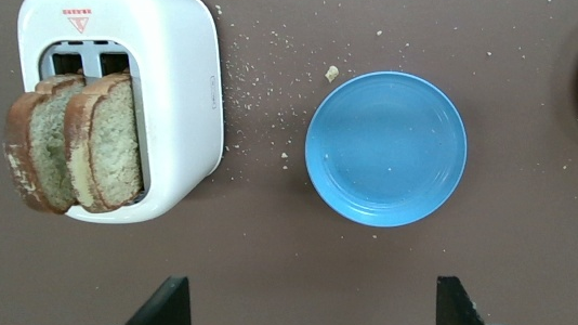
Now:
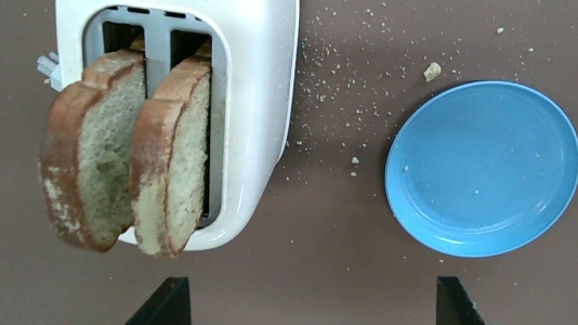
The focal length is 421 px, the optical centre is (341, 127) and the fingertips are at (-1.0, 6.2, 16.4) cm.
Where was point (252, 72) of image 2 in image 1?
[161, 77]
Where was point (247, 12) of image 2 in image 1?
[149, 34]
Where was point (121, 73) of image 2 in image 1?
[63, 84]
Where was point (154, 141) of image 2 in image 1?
[78, 118]
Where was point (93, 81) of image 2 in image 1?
[42, 90]
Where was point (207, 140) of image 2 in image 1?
[135, 131]
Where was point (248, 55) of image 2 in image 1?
[155, 65]
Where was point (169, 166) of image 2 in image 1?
[90, 135]
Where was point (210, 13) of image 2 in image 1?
[123, 37]
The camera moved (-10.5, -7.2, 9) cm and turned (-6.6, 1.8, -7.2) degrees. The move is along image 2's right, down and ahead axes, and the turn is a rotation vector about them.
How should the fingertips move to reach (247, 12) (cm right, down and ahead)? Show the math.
In image 1: (149, 34)
Lens distortion: small
With the camera's turn undone = (149, 34) rotated by (6.6, -1.8, 7.2) degrees = (142, -46)
Parallax in x = 142 − 247 = -105 px
Pixels from centre = 142 − 341 = -199 px
Depth = (focal length × move right − pixels from centre × move ahead) ÷ parallax = (421 × (-10.5) − (-199) × 9) ÷ (-105) = (-4420.5 − (-1791)) ÷ (-105) = -2629.5 ÷ (-105) = 25.0 cm
Right of the camera = (x − centre x) × depth ÷ focal length = (247 − 341) × 25.0 ÷ 421 = -5.6 cm
Down from the camera = (y − centre y) × depth ÷ focal length = (12 − 127) × 25.0 ÷ 421 = -6.8 cm
Offset = (right, down, depth) − fingertips = (-5.6, -6.8, 25.0) − (-1.0, 6.2, 16.4) = (-4.6, -13.0, 8.6) cm
Between the fingers? no
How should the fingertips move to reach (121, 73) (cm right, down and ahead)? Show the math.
In image 1: (63, 84)
Lens distortion: small
With the camera's turn undone = (63, 84) rotated by (6.6, -1.8, 7.2) degrees = (48, -5)
Parallax in y = -5 − 73 = -78 px
Pixels from centre = -5 − 127 = -132 px
Depth = (focal length × move down − pixels from centre × move ahead) ÷ parallax = (421 × (-7.2) − (-132) × 9) ÷ (-78) = (-3031.2 − (-1188)) ÷ (-78) = -1843.2 ÷ (-78) = 23.6 cm
Right of the camera = (x − centre x) × depth ÷ focal length = (121 − 341) × 23.6 ÷ 421 = -12.3 cm
Down from the camera = (y − centre y) × depth ÷ focal length = (73 − 127) × 23.6 ÷ 421 = -3.0 cm
Offset = (right, down, depth) − fingertips = (-12.3, -3.0, 23.6) − (-1.0, 6.2, 16.4) = (-11.3, -9.2, 7.2) cm
Between the fingers? no
